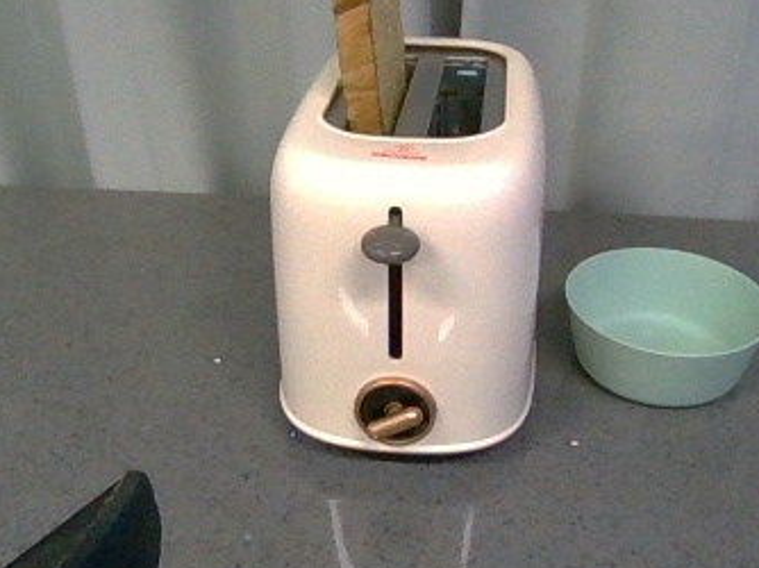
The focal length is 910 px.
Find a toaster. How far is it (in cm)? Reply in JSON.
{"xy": [410, 228], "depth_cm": 38.4}
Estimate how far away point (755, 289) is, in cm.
53.6
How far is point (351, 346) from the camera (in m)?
0.422
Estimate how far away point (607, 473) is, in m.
0.468
